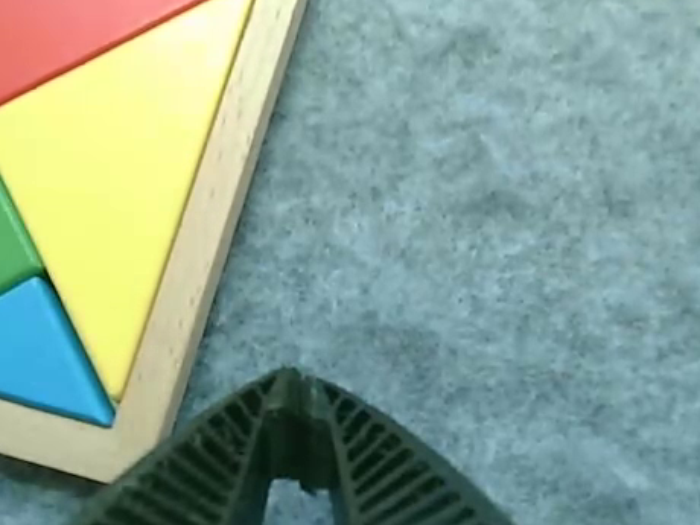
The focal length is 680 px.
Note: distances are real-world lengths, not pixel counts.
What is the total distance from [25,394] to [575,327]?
109 mm

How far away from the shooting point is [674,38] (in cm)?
15.4

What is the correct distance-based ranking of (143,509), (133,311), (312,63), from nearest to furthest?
(143,509), (133,311), (312,63)

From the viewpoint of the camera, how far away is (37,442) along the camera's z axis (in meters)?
0.129

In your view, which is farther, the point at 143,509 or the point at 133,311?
the point at 133,311

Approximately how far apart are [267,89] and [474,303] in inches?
2.45

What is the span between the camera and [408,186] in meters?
0.147

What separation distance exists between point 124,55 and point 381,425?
0.308 ft

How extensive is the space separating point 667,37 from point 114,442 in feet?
0.474

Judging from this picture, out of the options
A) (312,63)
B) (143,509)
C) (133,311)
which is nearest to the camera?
(143,509)

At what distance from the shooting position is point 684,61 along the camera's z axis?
0.153 metres

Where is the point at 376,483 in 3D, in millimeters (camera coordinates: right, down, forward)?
(4, 32, 98)

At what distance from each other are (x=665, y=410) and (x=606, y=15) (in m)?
0.087

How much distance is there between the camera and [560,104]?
0.494ft

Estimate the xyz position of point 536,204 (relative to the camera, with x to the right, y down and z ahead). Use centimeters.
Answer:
(4.0, -1.2, 14.6)

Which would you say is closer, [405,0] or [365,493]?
[365,493]

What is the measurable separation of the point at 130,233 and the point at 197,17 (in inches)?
1.92

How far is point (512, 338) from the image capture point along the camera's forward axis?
0.140m

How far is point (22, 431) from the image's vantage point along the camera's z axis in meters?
0.130

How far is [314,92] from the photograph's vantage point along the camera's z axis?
5.98 inches

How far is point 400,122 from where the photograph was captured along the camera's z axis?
150mm

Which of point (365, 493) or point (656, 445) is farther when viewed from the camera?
point (656, 445)

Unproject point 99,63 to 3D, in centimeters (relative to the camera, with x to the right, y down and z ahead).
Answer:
(-5.2, -4.2, 14.4)
